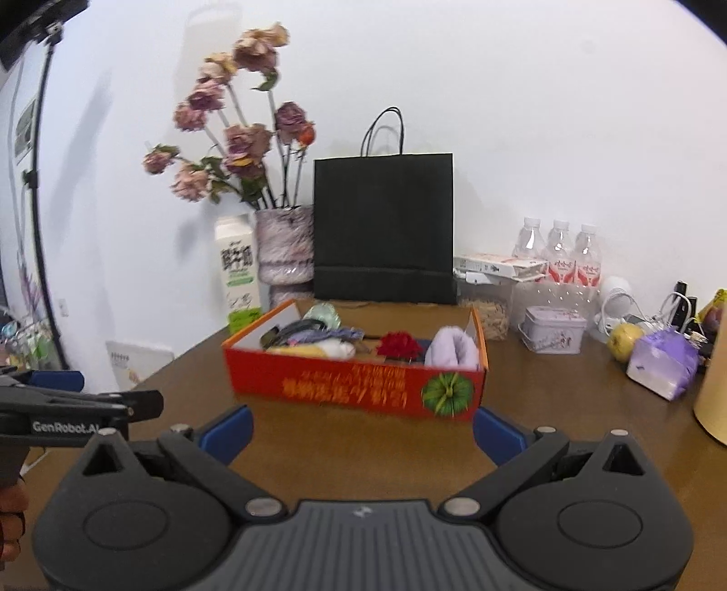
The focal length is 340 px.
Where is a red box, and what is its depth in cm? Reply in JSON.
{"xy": [369, 382], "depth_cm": 37.5}
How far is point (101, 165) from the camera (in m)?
0.773
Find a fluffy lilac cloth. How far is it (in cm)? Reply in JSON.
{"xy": [453, 348], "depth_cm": 37.9}
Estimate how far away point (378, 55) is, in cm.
53.0
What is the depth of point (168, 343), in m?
0.928
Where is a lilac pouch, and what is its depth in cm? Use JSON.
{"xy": [649, 362], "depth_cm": 37.7}
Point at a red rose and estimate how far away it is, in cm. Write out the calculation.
Pixel: (400, 345)
Edge pixels: (380, 342), (421, 347)
Apparent size = √((421 - 380)² + (347 - 342)²) = 41 px
True size ≈ 5.2 cm
Distance from the camera = focal length × true size / apparent size = 340 × 5.2 / 41 = 43.1 cm
